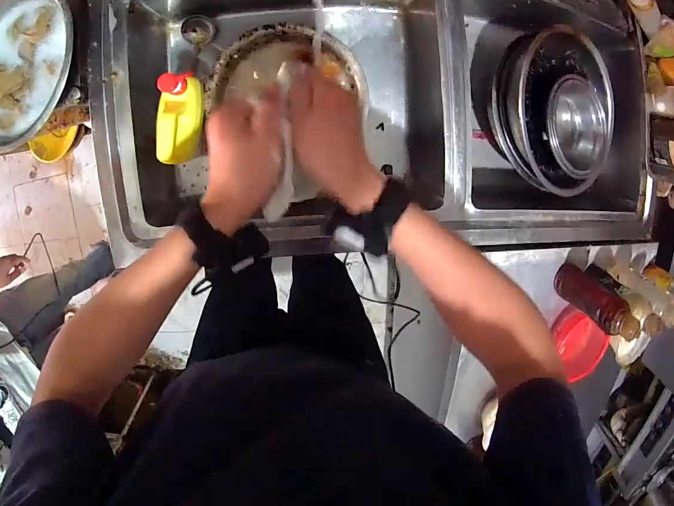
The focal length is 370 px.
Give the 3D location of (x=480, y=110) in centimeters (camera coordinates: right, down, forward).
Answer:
(31.8, -31.0, 71.0)

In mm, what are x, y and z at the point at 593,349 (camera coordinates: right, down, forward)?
(638, 220, 706)

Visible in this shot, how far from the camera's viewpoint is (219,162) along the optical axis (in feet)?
0.945

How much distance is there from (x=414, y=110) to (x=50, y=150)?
1122 millimetres

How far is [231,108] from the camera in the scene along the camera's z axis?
28.4 centimetres

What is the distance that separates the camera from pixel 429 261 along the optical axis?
30.8cm

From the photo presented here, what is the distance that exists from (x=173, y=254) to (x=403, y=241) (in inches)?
7.67

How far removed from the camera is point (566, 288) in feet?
2.085

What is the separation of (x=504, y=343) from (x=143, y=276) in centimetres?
32.4

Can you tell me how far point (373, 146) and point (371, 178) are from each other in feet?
1.507

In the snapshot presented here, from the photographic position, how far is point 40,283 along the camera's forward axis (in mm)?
686

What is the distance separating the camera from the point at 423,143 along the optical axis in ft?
2.301

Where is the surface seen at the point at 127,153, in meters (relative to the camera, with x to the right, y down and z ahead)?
(-0.326, -0.163, 0.493)

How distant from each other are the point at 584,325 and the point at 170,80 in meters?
0.937

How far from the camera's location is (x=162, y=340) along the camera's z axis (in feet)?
4.611

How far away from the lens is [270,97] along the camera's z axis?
0.943 ft

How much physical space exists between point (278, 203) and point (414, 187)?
17.43 inches

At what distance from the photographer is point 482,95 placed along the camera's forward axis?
0.693 meters
